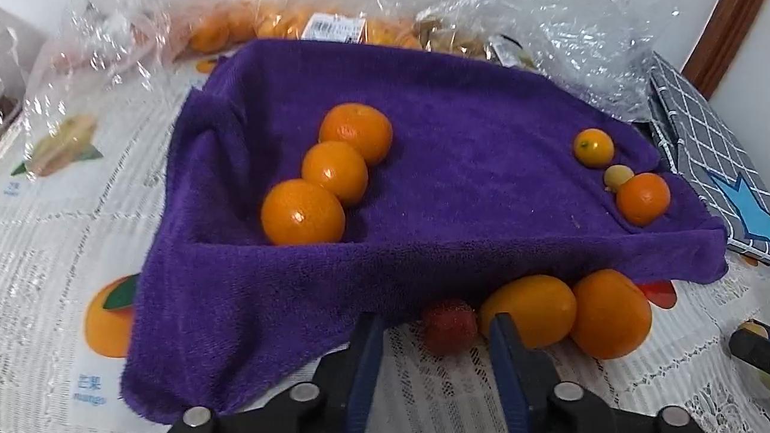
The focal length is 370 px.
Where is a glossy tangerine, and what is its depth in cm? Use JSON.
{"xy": [611, 314], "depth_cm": 14.0}
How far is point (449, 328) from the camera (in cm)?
13.2
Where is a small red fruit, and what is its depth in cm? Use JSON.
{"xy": [450, 327], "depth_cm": 13.2}
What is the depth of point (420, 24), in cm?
34.8
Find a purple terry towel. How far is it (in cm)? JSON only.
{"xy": [471, 174], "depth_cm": 22.6}
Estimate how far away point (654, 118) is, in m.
0.37
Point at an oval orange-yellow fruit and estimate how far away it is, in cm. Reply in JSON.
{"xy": [528, 311], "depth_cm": 13.9}
